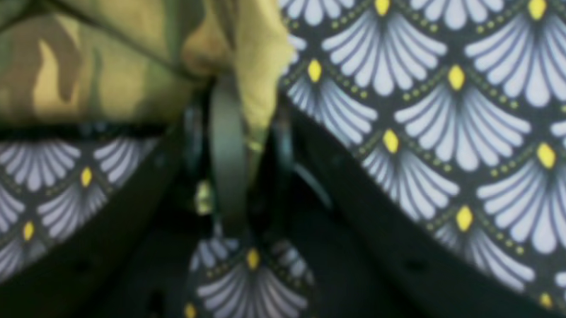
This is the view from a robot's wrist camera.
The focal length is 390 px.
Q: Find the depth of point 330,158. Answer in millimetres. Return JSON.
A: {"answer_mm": 84}
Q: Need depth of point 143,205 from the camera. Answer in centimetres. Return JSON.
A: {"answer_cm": 7.0}
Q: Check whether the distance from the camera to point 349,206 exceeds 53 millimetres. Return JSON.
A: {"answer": true}
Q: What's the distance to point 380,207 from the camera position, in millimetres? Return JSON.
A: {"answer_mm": 73}
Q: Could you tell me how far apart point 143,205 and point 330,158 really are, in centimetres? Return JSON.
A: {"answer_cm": 3.9}
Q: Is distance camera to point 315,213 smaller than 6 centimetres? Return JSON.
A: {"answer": false}
